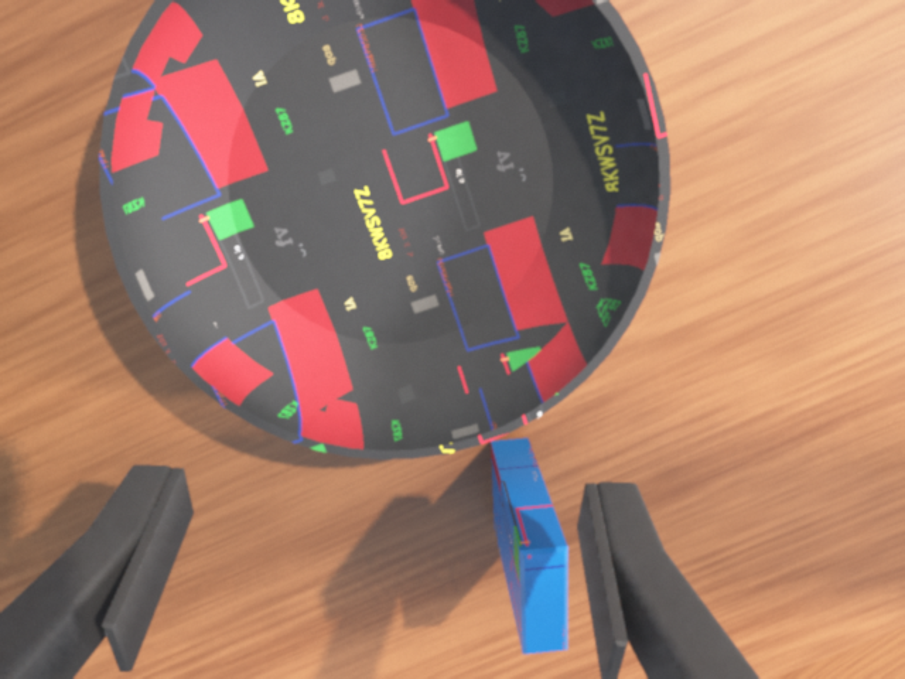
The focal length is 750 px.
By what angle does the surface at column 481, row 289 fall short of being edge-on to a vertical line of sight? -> 90°
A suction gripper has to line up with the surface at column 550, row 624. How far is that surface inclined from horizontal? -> 0°
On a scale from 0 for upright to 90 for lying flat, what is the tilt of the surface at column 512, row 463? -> 0°
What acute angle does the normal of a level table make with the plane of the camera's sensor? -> 68°
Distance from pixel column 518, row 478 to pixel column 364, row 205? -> 8 centimetres
